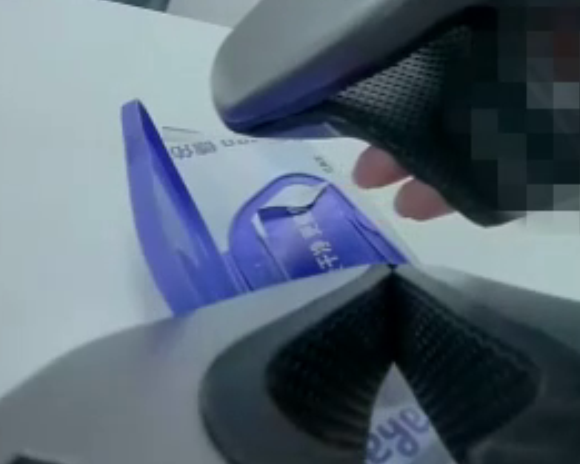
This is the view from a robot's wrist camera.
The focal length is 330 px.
Looking through the camera, pixel (498, 169) is about 10 cm away.
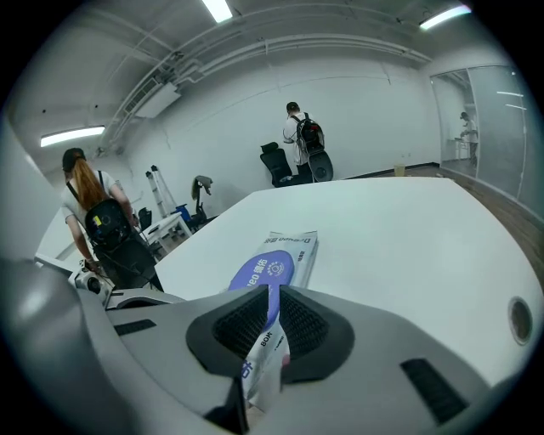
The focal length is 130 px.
Looking through the camera, pixel (228, 271) is about 25 cm away.
